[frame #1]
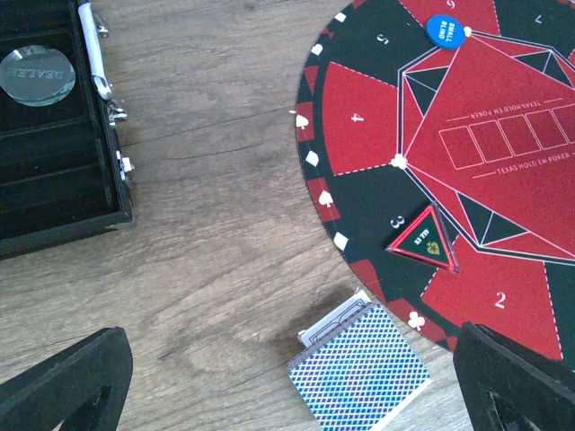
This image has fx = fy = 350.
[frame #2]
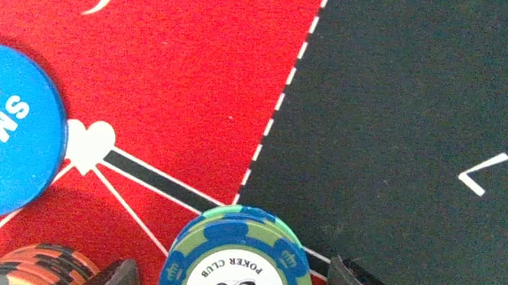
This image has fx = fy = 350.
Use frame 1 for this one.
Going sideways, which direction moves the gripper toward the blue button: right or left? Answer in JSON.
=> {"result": "right"}
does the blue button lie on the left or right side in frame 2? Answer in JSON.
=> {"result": "left"}
